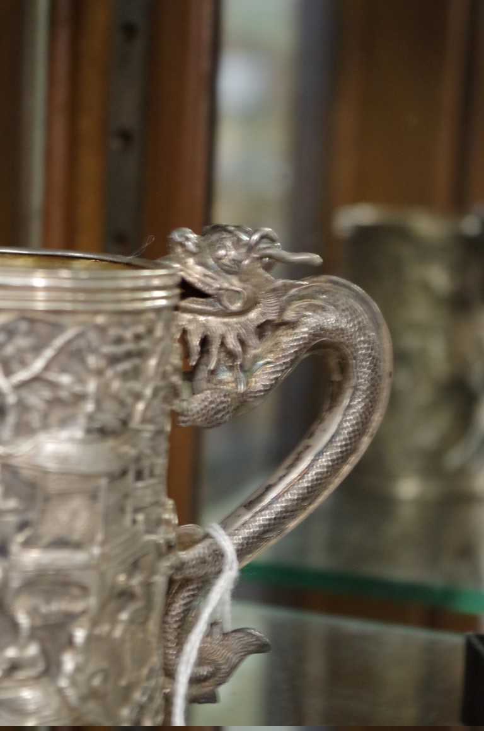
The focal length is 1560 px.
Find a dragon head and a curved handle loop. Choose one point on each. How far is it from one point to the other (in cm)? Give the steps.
Dragon head: pixel (227, 288), depth ≈ 29.8 cm
Curved handle loop: pixel (334, 425), depth ≈ 30.6 cm
Difference across the image ≈ 3.4 cm
Depth difference = 30.6 − 29.8 = 0.8 cm
Straight-line distance = √(difference across the image² + depth difference²) = √(3.4² + 0.8²) = 3.5 cm
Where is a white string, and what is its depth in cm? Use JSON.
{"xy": [204, 620], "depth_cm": 29.5}
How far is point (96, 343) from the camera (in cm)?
26.3
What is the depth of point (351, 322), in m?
0.30
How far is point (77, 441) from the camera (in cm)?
26.3
